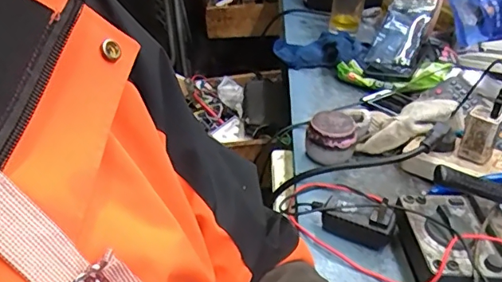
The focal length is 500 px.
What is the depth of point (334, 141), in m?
0.608
